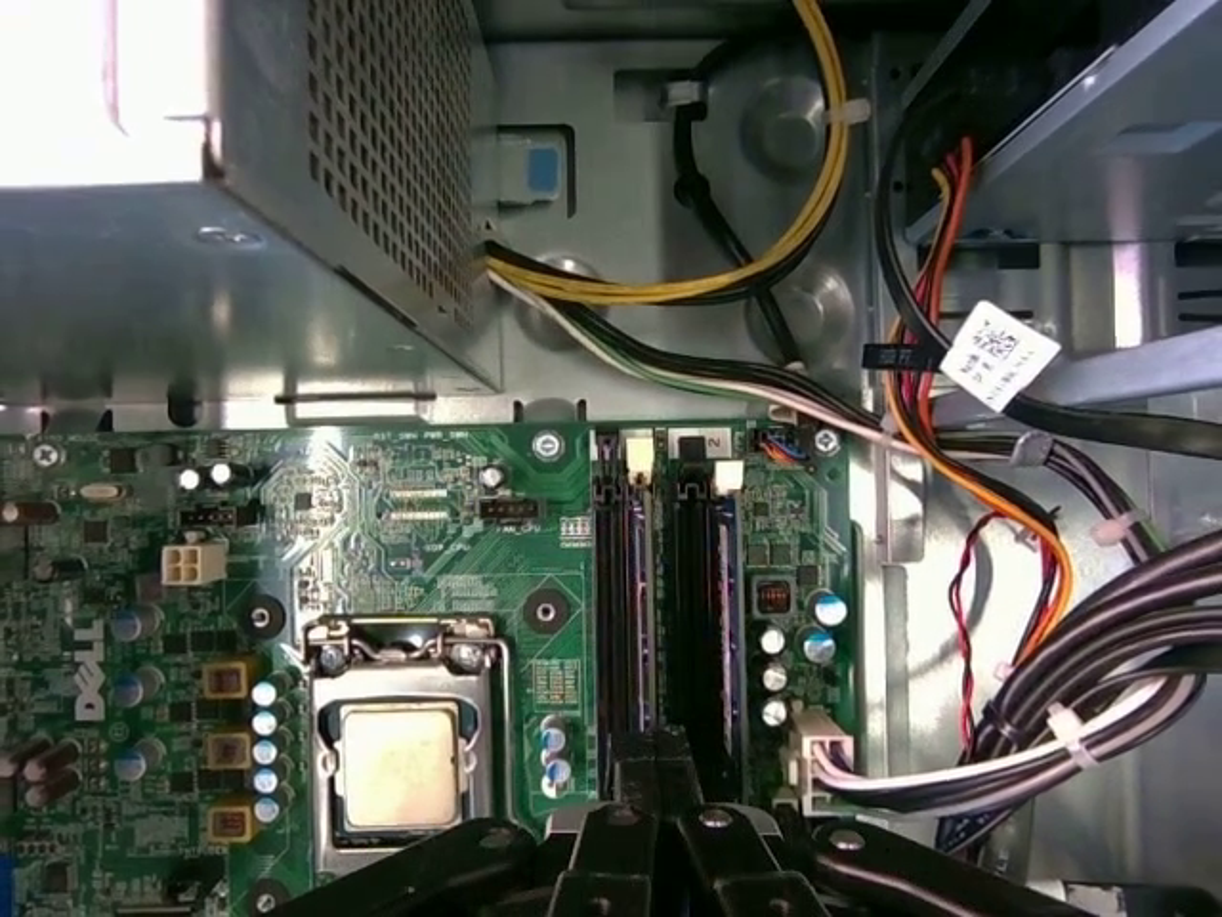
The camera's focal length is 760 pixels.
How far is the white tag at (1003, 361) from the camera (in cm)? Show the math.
True size ≈ 1.3 cm
Endpoints: (959, 332), (1032, 381)
Size in the image = √((1032 − 959)² + (381 − 332)²) = 88 px
Distance from the camera = focal length × true size ÷ size in the image = 760 × 1.3 ÷ 88 = 11.2 cm
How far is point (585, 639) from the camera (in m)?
0.193
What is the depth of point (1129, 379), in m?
0.111
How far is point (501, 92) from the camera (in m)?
0.210
